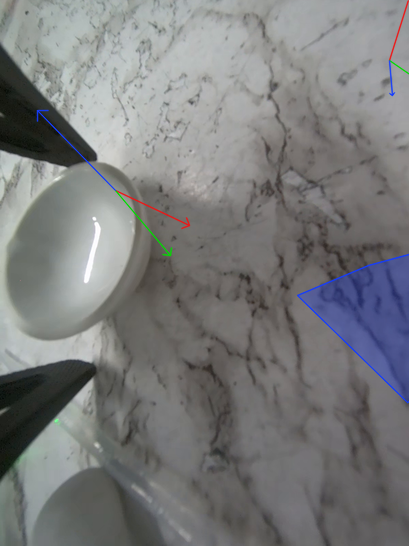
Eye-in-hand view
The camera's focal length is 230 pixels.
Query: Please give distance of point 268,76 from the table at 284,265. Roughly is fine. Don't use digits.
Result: Three inches.
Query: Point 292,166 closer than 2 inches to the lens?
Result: No.
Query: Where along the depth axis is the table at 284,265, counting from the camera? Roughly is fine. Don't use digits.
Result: Three inches.
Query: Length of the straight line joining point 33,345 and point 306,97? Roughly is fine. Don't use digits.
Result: Six inches.
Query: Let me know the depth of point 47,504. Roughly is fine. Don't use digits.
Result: Three inches.
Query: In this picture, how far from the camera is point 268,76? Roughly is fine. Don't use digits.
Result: Three inches.
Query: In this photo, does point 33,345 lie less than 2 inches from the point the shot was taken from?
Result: No.
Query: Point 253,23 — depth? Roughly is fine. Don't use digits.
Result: Three inches.
